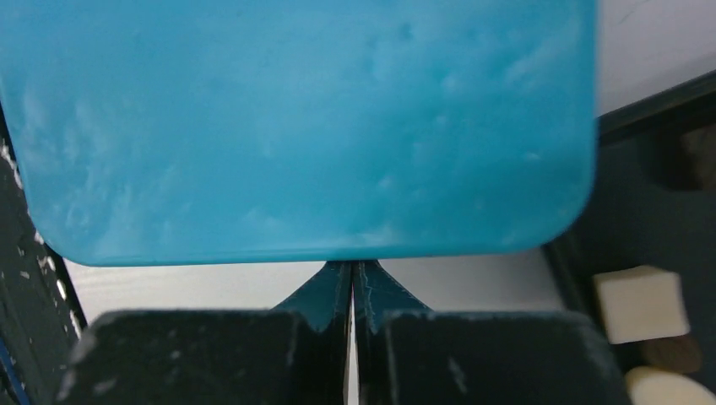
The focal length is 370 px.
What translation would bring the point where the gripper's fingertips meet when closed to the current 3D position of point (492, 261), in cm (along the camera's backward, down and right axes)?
(-1.7, 0.9, 6.4)

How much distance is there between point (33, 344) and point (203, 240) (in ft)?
0.671

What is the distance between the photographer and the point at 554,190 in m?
0.097

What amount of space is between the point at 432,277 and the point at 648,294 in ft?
0.275

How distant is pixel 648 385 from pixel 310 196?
16.0 centimetres

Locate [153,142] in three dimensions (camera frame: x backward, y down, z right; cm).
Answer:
(-11.1, -1.9, -6.2)

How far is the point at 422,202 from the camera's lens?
10.2 centimetres

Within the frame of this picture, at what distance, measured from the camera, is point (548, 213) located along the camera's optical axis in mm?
99

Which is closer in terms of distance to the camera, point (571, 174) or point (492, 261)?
point (571, 174)

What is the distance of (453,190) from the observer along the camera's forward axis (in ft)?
0.329

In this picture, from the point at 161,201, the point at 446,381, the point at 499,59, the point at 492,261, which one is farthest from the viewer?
the point at 492,261

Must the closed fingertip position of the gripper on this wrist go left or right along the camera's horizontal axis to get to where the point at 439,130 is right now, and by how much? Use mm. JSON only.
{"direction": "right", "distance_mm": 24}

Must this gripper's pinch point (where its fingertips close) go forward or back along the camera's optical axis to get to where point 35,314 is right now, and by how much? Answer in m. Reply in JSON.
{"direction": "forward", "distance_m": 0.071}

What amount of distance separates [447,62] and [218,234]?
0.271 feet

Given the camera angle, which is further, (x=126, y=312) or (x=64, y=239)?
(x=64, y=239)

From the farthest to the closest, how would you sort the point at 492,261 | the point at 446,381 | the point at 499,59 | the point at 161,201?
the point at 492,261, the point at 161,201, the point at 499,59, the point at 446,381

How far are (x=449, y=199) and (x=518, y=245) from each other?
0.075ft

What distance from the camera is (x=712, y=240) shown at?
0.147 meters

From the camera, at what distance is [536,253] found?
16.2cm

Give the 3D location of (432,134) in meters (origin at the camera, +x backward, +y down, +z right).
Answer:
(-0.098, -0.019, 0.021)

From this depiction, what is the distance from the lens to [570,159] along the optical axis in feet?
0.314

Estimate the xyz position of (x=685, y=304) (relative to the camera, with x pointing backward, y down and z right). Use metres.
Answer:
(-0.154, 0.043, 0.140)

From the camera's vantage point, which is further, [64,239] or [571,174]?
[64,239]

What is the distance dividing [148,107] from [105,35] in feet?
0.078

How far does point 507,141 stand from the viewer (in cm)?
9.7

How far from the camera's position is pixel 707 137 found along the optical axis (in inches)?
5.18

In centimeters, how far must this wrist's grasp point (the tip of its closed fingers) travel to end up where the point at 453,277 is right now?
5.5
